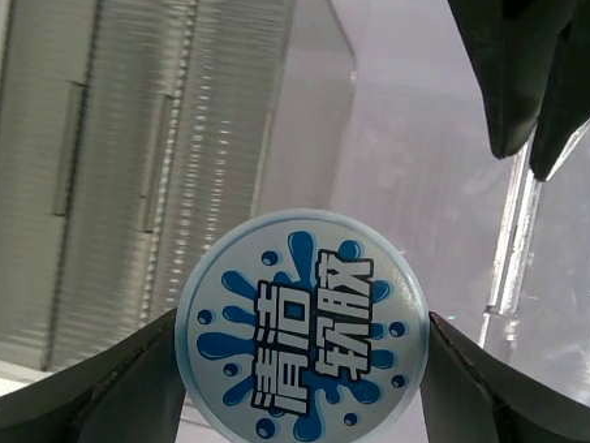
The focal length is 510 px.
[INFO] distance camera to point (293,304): 12.2 cm
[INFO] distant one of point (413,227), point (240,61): point (413,227)
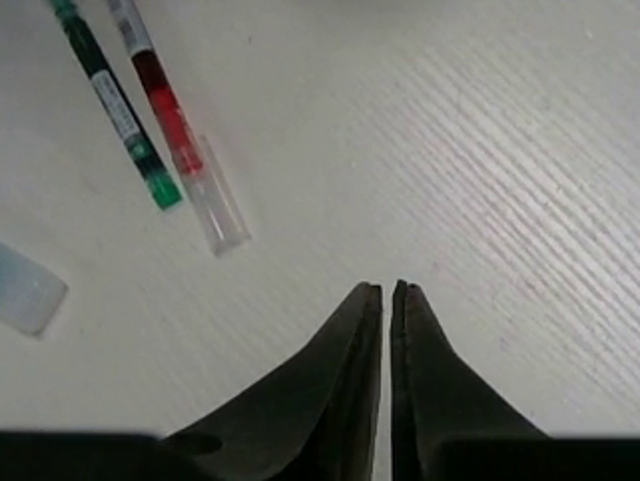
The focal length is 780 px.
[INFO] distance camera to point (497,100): 27.9 cm
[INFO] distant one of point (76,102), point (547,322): point (76,102)
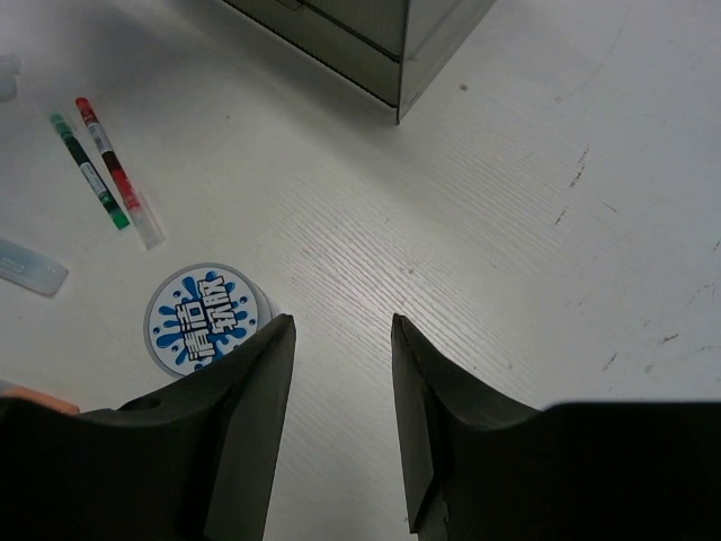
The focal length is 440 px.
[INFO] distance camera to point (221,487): 7.3 cm
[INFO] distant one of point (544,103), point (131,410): point (544,103)
